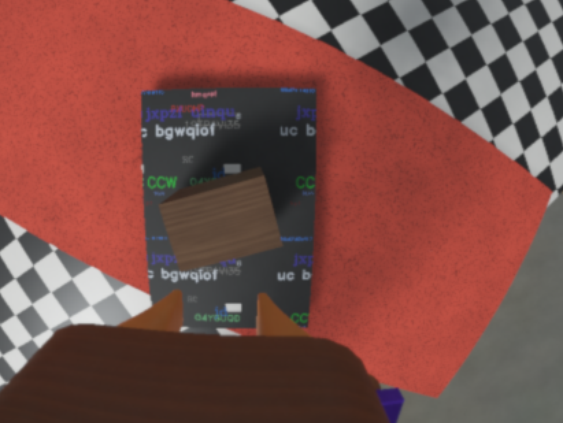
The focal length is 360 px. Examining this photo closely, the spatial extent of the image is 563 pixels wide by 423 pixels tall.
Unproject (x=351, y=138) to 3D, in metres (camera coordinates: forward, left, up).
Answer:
(0.293, -0.058, 0.059)

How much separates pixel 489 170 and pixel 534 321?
18.29 inches

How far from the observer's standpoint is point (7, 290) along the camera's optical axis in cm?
29.4

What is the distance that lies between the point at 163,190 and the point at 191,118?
59mm

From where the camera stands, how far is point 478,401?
50.3 cm

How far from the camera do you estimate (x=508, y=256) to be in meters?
0.331

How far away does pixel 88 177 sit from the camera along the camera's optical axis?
278 millimetres

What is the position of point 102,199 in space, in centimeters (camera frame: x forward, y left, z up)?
(28.3, 15.2, 1.0)

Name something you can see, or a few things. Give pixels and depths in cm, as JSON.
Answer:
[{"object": "book", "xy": [221, 148], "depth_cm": 26.4}, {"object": "block", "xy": [221, 219], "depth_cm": 20.7}]

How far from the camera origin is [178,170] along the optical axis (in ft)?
0.867

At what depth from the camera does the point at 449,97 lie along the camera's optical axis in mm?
296

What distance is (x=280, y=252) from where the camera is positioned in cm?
28.4

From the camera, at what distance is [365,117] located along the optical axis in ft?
0.952

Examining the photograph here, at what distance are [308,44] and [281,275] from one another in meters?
0.188
